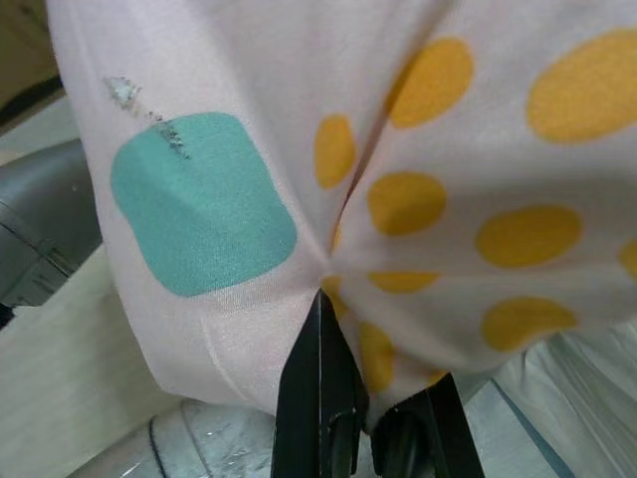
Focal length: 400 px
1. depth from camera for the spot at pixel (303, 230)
approx. 96 millimetres
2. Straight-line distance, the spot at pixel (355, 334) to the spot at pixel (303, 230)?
approx. 30 millimetres
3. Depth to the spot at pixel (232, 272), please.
approx. 101 millimetres
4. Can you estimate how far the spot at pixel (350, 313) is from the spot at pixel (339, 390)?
approx. 14 millimetres
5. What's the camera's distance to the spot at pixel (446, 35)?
approx. 60 millimetres
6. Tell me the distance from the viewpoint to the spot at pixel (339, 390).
approx. 71 millimetres
